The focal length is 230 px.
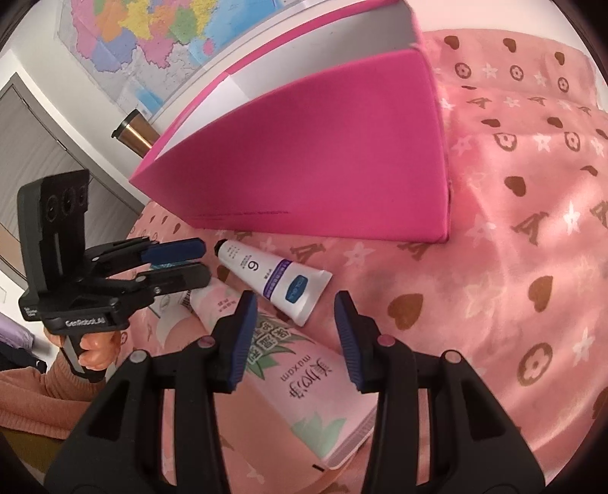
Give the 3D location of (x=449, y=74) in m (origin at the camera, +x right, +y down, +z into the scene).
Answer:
(0.179, -0.190, 0.175)

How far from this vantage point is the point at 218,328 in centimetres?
8.5

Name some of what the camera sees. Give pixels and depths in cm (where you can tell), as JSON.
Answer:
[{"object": "pink carton", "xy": [296, 388], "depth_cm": 8.8}, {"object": "white tube", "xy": [274, 277], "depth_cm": 14.8}, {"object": "pink blanket", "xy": [532, 190]}]

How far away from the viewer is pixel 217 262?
8.39 inches

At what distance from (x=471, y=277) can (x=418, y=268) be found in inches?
1.19

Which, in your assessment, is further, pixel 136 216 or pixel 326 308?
pixel 136 216

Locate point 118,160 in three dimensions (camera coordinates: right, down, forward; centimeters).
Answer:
(-97.2, -43.2, 96.5)

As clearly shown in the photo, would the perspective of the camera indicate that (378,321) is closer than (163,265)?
Yes

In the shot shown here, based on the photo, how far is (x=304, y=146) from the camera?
88 mm

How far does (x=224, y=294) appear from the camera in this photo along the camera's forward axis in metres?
0.145

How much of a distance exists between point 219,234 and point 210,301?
0.110 meters

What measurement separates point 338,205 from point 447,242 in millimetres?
65

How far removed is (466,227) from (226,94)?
36.5 cm

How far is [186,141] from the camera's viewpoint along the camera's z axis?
109 mm

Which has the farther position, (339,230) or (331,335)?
(339,230)

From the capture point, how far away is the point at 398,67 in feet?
0.146

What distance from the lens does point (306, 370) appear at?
0.095m

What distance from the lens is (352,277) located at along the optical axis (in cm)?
13.3
